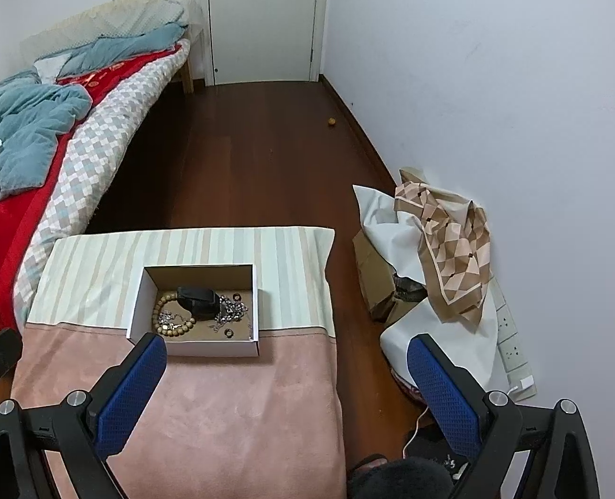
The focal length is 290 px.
| the spot at (x=195, y=62) camera range | 1793 mm |
| camera distance the spot at (x=248, y=75) minus the spot at (x=437, y=110) | 1170 mm |
| distance the spot at (x=256, y=215) to the spot at (x=248, y=75) | 1541 mm |
